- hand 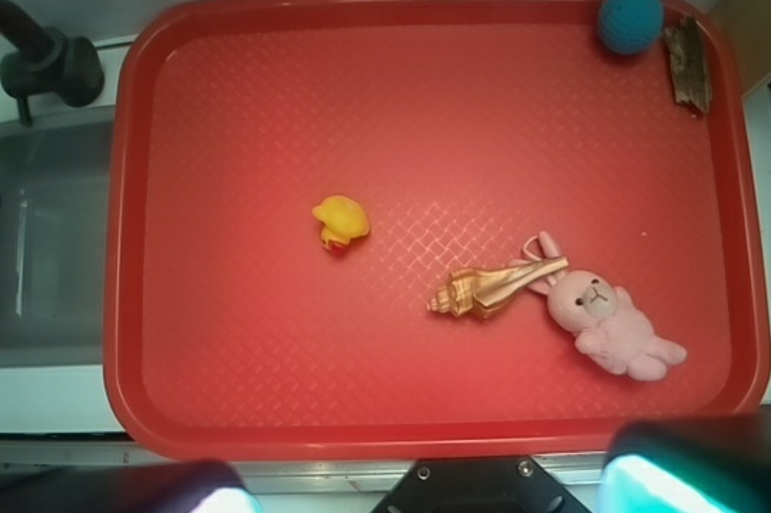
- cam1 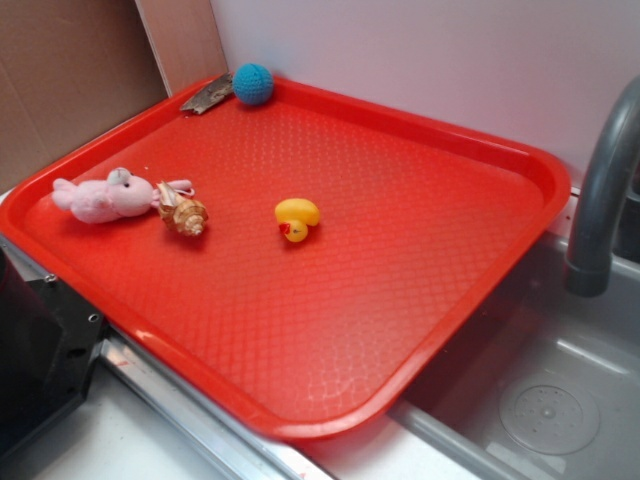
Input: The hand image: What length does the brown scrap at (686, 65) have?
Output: 5.6 cm.
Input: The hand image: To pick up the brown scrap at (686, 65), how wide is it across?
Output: 2.4 cm.
